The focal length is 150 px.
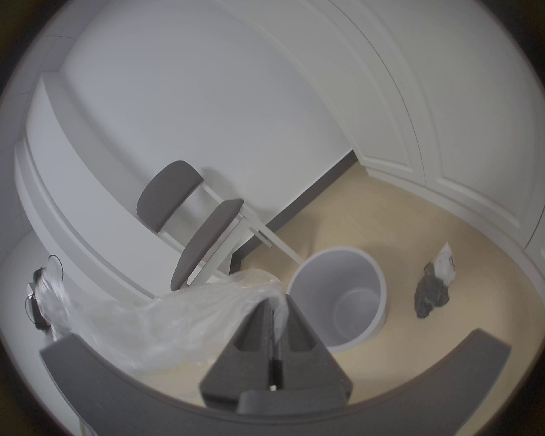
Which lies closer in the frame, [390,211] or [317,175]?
[390,211]

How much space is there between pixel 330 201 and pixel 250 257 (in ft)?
2.249

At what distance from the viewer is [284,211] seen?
999 mm

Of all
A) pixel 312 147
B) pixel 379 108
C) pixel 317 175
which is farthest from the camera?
pixel 317 175

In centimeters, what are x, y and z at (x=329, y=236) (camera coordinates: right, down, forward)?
(28.0, 9.3, 68.5)

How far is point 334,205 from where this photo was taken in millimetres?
801

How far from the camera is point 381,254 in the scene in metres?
0.443

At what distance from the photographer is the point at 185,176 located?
683mm

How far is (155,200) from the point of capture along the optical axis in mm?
627

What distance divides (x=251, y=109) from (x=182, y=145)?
17.48 inches

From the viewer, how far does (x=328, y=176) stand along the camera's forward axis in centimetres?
92.1

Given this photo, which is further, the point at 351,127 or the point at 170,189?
the point at 170,189

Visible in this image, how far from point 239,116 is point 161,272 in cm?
106.2

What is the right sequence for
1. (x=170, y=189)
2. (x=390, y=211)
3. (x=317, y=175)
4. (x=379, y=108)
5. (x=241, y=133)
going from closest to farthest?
(x=379, y=108) < (x=390, y=211) < (x=170, y=189) < (x=241, y=133) < (x=317, y=175)

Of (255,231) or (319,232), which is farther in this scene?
(255,231)

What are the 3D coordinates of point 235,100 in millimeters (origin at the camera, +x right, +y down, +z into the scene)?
(-201, -640, 653)

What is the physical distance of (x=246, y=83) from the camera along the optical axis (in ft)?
2.025

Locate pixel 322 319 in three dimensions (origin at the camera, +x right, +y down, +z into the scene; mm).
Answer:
(152, 307, 375)

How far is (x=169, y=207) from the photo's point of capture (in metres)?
0.659

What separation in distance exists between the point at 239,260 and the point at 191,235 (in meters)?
0.435

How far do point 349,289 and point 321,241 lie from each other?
30.4 centimetres

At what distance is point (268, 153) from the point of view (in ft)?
2.673

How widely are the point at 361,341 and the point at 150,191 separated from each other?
0.951 meters
